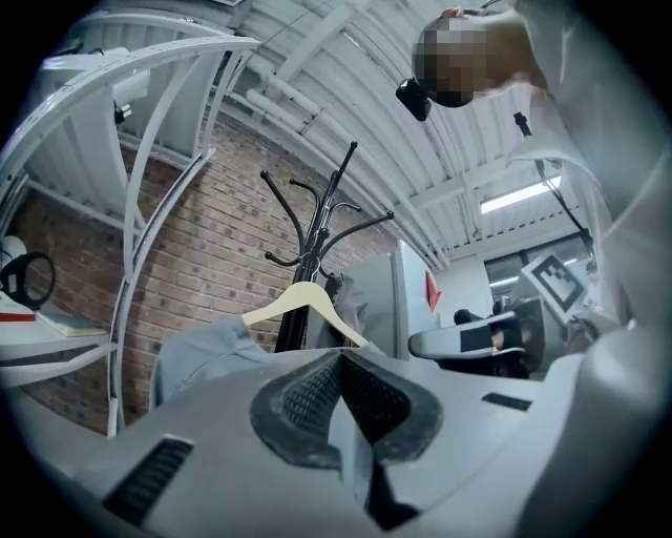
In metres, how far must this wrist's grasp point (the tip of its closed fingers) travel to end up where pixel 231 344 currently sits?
0.19

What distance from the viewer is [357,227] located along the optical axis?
16.77 inches

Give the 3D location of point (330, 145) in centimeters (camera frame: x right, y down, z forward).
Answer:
(-5.9, -99.0, 104.9)

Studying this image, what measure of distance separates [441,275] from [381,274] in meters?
3.03

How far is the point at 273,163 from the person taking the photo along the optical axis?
99.2cm

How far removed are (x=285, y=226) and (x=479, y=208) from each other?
2.46m

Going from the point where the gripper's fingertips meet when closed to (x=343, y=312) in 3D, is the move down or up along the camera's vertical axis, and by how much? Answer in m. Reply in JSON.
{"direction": "down", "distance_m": 0.050}

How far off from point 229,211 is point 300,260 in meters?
0.66

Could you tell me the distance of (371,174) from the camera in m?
1.41

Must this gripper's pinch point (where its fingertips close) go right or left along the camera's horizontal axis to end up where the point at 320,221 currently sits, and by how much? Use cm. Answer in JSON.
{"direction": "left", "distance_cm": 5.8}

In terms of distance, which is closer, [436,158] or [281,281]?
[281,281]

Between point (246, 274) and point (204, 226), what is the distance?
0.32 meters

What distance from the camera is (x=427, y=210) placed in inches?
79.21

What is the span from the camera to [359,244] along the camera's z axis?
4.889 feet

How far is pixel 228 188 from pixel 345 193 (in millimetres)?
1141

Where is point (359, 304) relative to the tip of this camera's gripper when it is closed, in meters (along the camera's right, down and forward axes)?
(0.052, 0.036, 0.317)

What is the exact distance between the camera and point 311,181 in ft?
4.04

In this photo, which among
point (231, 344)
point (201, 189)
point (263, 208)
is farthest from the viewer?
point (263, 208)

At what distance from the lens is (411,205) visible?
159.0 centimetres

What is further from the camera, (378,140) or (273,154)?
(378,140)

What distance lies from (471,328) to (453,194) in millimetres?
2095

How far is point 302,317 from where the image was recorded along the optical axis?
0.35 metres

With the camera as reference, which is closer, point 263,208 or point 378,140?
point 263,208

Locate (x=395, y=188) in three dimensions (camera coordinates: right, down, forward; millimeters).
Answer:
(571, -825, 1416)

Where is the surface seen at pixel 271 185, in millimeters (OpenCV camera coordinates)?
(-168, -219, 356)

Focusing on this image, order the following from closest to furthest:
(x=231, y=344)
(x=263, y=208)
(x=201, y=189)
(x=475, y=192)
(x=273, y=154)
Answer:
1. (x=231, y=344)
2. (x=201, y=189)
3. (x=263, y=208)
4. (x=273, y=154)
5. (x=475, y=192)

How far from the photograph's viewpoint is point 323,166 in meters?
1.30
